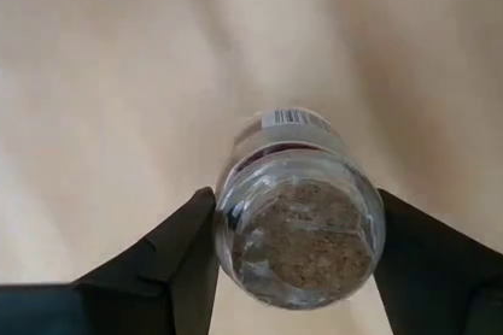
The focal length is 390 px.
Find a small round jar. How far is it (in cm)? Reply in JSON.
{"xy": [298, 213], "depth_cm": 8.2}
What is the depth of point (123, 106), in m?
0.176
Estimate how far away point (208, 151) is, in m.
0.173
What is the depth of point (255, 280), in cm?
8.4
